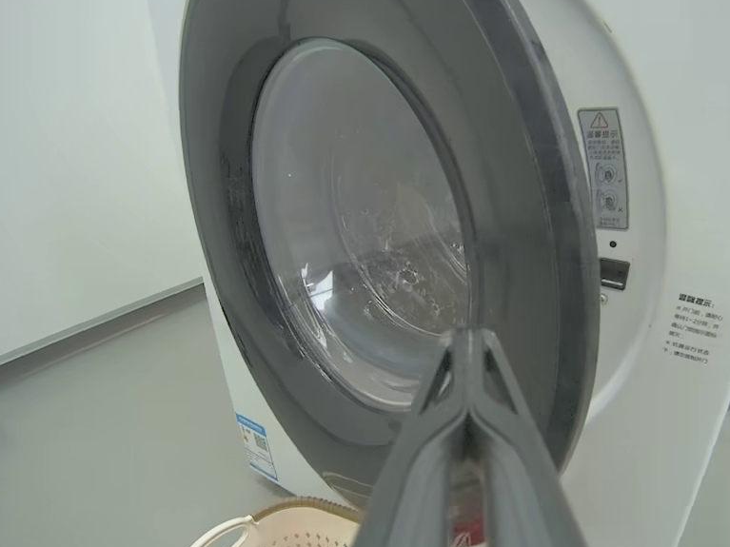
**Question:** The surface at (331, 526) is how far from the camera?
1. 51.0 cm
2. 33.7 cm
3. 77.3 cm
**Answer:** 1

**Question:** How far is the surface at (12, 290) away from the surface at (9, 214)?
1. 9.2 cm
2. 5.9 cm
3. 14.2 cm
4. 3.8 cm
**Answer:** 3

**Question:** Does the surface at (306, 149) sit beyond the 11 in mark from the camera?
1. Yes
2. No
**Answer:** 1

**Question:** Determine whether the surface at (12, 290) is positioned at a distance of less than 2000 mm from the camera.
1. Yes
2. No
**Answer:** 1

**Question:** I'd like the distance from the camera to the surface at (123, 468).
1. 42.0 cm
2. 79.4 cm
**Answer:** 2

